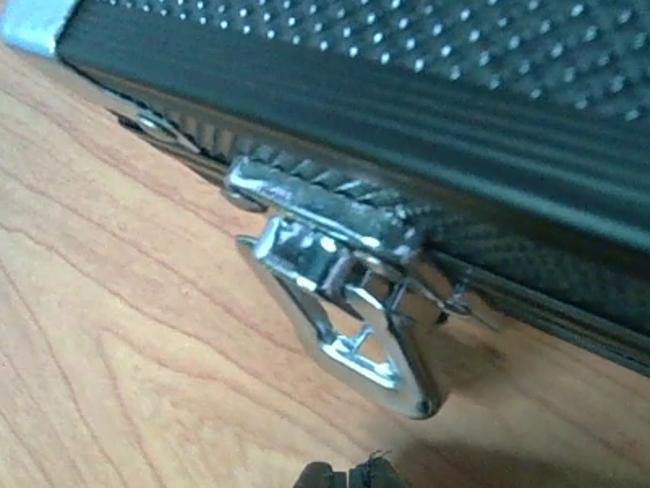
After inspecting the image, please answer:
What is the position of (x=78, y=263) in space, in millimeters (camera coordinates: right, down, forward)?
(-61, 5, 157)

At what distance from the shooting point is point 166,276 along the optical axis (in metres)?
0.14

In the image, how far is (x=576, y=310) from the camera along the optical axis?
0.06 metres

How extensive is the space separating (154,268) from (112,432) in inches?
1.43

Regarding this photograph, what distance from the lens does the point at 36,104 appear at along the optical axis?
0.19 meters

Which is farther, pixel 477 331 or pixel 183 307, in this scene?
pixel 183 307

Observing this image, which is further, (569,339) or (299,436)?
(299,436)

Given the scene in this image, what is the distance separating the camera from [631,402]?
0.285 feet

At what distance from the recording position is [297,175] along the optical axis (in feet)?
0.22

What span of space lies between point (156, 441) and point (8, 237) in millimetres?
84

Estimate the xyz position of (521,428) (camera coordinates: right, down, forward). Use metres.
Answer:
(0.029, 0.028, 0.093)

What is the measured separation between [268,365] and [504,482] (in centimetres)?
4.8

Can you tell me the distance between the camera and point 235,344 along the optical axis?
0.410ft

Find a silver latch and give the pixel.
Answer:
(354, 312)

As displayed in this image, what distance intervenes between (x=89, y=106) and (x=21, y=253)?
44mm

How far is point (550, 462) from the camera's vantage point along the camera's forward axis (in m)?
0.09

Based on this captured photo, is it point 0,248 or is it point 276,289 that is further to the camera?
point 0,248

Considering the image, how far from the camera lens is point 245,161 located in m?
0.07
